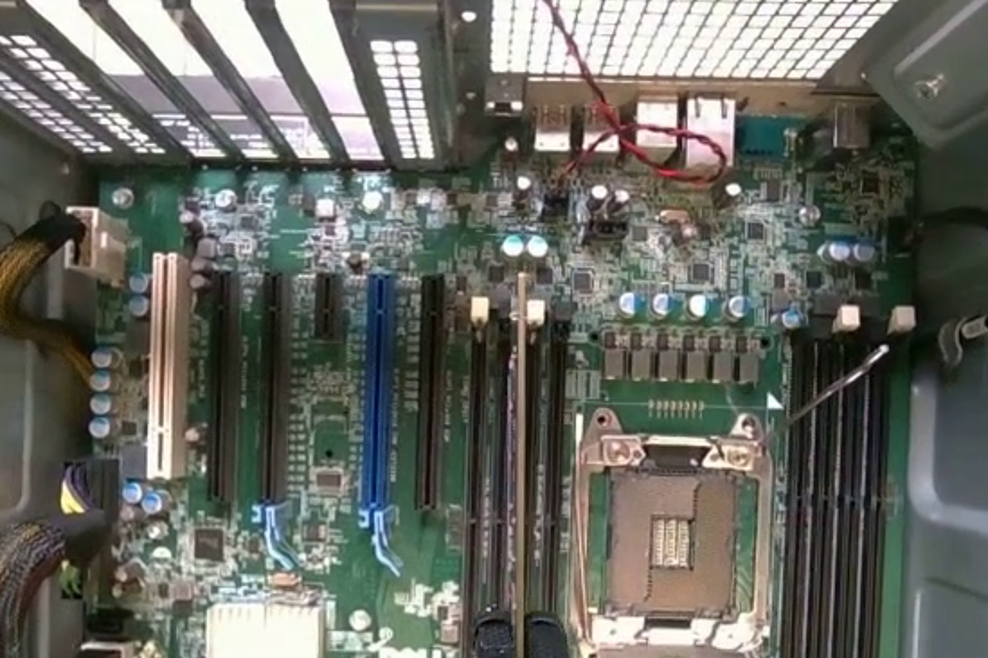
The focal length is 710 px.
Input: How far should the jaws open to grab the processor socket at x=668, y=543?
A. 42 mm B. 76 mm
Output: B. 76 mm
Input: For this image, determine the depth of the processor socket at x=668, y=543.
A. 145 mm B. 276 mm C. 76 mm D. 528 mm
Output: B. 276 mm
